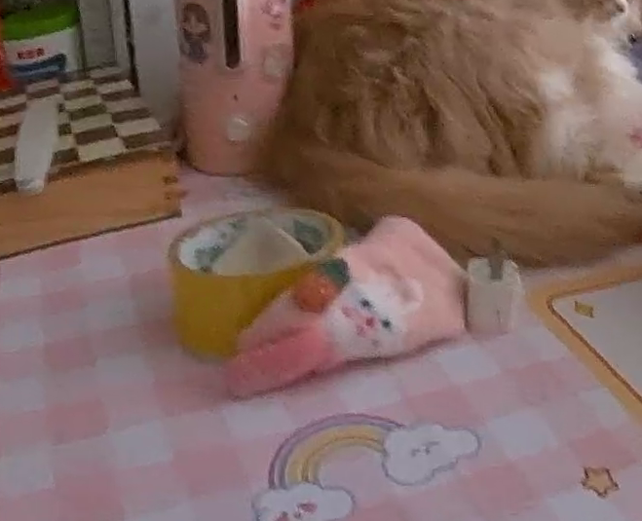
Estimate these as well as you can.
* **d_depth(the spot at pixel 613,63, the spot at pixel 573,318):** 7.6 inches
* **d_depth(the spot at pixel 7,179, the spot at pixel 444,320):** 3.3 inches
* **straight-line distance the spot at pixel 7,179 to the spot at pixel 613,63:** 18.8 inches
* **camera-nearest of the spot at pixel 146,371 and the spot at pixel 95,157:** the spot at pixel 146,371
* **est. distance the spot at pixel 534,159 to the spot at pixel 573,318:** 5.1 inches
